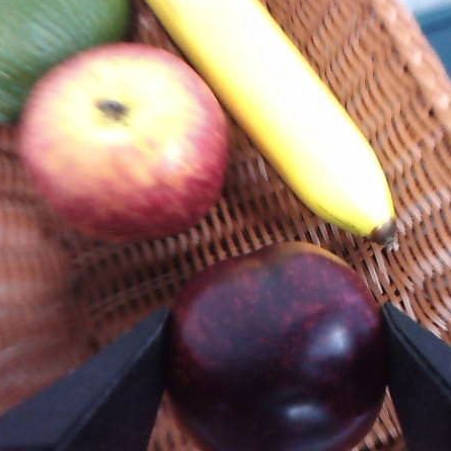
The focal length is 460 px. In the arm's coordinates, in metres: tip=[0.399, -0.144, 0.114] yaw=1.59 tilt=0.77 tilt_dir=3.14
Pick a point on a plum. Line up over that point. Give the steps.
Plum: at (279, 345)
Spot straight below the gripper: (280, 319)
Gap right in the image ≈ -0.001 m
Gap up in the image ≈ -0.009 m
Image right, in the arm's axes = (cos(yaw), sin(yaw)) = (cos(1.59), sin(1.59)) = (-0.019, 1.000)
Image up, in the arm's axes = (-sin(yaw), cos(yaw)) = (-1.000, -0.019)
Move = gap right × image right + gap up × image up = -0.001 × (-0.019, 1.000) + (-0.009) × (-1.000, -0.019) = (0.009, -0.001) m
Goal = tip + move = (0.399, -0.144) + (0.009, -0.001) = (0.408, -0.145) m
Length of the move = √(0.009² + (-0.001)²) = 0.009 m
Lined up before moving (within 0.02 m)? 0.009 < 0.02, so yes
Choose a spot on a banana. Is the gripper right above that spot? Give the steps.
Banana: at (270, 106)
Spot straight below the gripper: (280, 319)
Gap right in the image ≈ -0.003 m
Gap up in the image ≈ 0.088 m
Image right, in the arm's axes = (cos(yaw), sin(yaw)) = (cos(1.59), sin(1.59)) = (-0.019, 1.000)
Image up, in the arm's axes = (-sin(yaw), cos(yaw)) = (-1.000, -0.019)
Move = gap right × image right + gap up × image up = -0.003 × (-0.019, 1.000) + 0.088 × (-1.000, -0.019) = (-0.088, -0.005) m
Goal = tip + move = (0.399, -0.144) + (-0.088, -0.005) = (0.311, -0.149) m
Length of the move = √((-0.088)² + (-0.005)²) = 0.088 m
Lined up (within 0.02 m)? 0.088 ≥ 0.02, so no
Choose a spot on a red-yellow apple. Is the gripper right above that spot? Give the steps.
Red-yellow apple: at (123, 137)
Spot straight below the gripper: (280, 319)
Gap right in the image ≈ -0.049 m
Gap up in the image ≈ 0.057 m
Image right, in the arm's axes = (cos(yaw), sin(yaw)) = (cos(1.59), sin(1.59)) = (-0.019, 1.000)
Image up, in the arm's axes = (-sin(yaw), cos(yaw)) = (-1.000, -0.019)
Move = gap right × image right + gap up × image up = -0.049 × (-0.019, 1.000) + 0.057 × (-1.000, -0.019) = (-0.056, -0.050) m
Goal = tip + move = (0.399, -0.144) + (-0.056, -0.050) = (0.343, -0.194) m
Length of the move = √((-0.056)² + (-0.050)²) = 0.075 m
Lined up (within 0.02 m)? 0.075 ≥ 0.02, so no
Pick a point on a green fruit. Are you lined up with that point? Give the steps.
Green fruit: at (42, 20)
Spot straight below the gripper: (280, 319)
Gap right in the image ≈ -0.090 m
Gap up in the image ≈ 0.114 m
Image right, in the arm's axes = (cos(yaw), sin(yaw)) = (cos(1.59), sin(1.59)) = (-0.019, 1.000)
Image up, in the arm's axes = (-sin(yaw), cos(yaw)) = (-1.000, -0.019)
Move = gap right × image right + gap up × image up = -0.090 × (-0.019, 1.000) + 0.114 × (-1.000, -0.019) = (-0.112, -0.092) m
Goal = tip + move = (0.399, -0.144) + (-0.112, -0.092) = (0.287, -0.236) m
Length of the move = √((-0.112)² + (-0.092)²) = 0.145 m
Lined up (within 0.02 m)? 0.145 ≥ 0.02, so no
